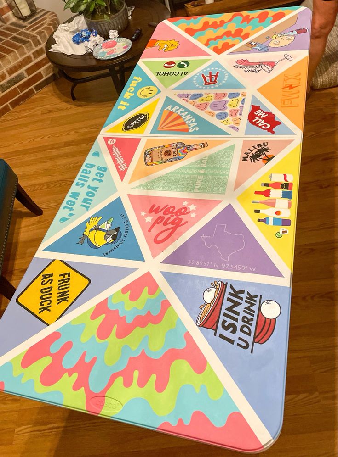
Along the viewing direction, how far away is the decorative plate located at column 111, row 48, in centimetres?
roughly 263 cm
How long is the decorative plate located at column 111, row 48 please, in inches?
roughly 9 in
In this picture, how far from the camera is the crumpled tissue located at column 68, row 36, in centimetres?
roughly 280 cm
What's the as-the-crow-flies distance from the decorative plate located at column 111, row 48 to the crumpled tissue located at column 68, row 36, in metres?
roughly 0.36 m
